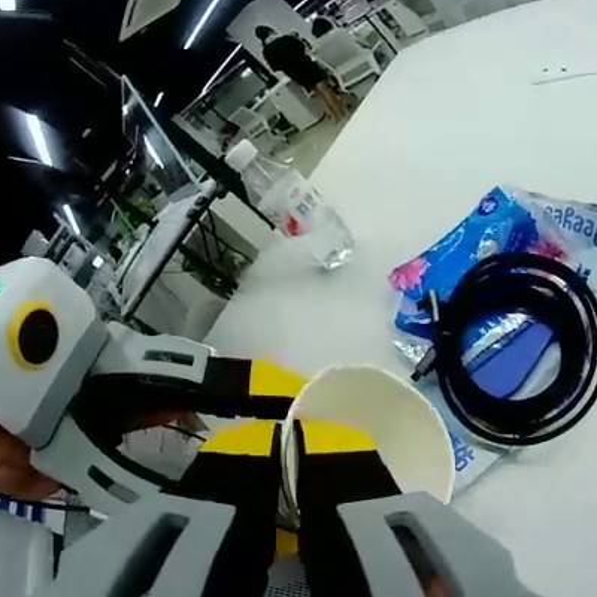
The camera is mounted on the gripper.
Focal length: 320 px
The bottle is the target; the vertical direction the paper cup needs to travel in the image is up.
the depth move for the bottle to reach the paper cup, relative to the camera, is closer
